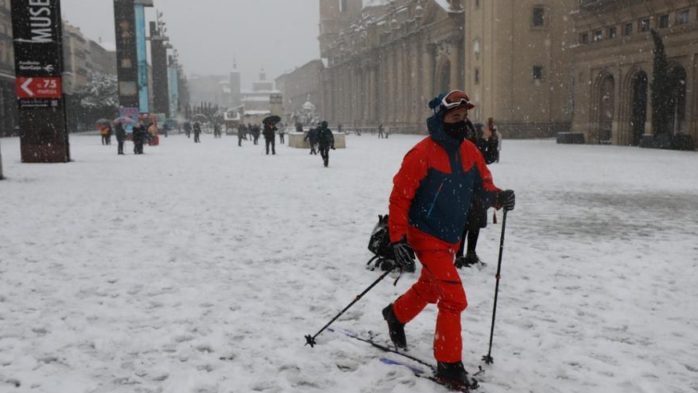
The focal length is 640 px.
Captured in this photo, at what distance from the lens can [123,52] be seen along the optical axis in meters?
46.7

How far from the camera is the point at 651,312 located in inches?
224

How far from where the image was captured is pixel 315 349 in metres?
4.81

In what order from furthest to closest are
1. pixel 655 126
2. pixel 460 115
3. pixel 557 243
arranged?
pixel 655 126 > pixel 557 243 > pixel 460 115

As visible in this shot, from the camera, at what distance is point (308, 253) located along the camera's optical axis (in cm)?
810

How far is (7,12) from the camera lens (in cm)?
6330

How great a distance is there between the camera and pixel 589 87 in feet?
138

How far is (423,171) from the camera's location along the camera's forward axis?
3.99 meters

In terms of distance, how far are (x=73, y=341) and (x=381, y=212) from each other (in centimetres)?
707

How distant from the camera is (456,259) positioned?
289 inches

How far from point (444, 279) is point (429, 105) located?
1.13 m

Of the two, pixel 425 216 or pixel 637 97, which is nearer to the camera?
pixel 425 216

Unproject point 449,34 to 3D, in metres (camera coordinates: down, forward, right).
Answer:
(-15.99, 63.25, 9.99)

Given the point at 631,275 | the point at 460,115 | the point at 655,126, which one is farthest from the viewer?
the point at 655,126

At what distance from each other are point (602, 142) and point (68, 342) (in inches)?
1645

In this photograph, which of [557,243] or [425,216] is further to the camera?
[557,243]

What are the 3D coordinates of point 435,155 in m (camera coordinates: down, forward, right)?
(-0.25, 4.02, 0.55)

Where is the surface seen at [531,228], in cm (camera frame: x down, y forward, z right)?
(51, 992, 286)

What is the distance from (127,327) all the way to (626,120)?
38.8 meters

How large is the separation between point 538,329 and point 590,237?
4.41m

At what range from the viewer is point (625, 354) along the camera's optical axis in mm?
4683

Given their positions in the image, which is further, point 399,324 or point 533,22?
point 533,22

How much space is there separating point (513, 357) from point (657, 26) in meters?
36.4
